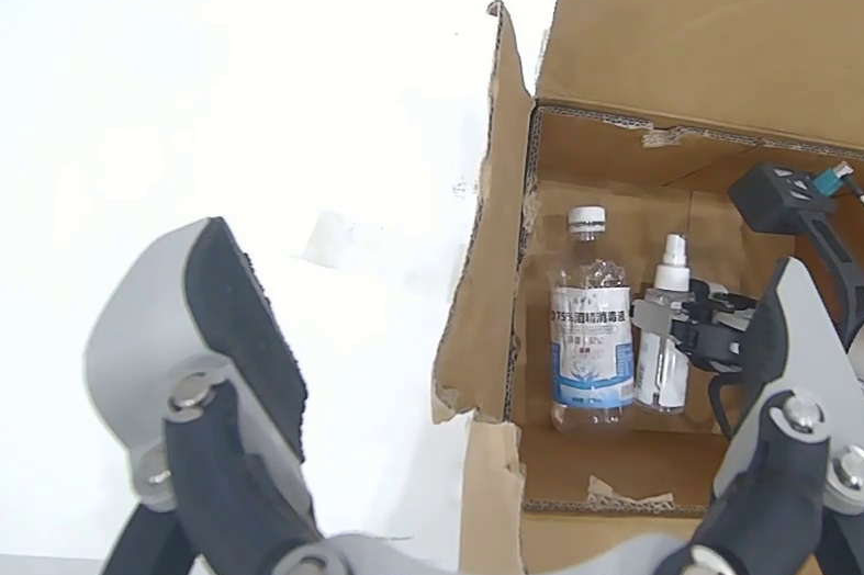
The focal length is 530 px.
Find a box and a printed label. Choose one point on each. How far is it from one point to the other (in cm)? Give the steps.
Box: at (719, 32), depth: about 27.9 cm
Printed label: at (593, 350), depth: about 38.5 cm
Offset in the image plane: about 20.0 cm
Depth offset = 38.5 - 27.9 = 10.6 cm
Straight-line distance = sqrt(offset in the image plane^2 + depth offset^2) = sqrt(20.0^2 + 10.6^2) = 22.6 cm
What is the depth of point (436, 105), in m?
0.462
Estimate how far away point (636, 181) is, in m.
0.463
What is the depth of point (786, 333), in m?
0.102
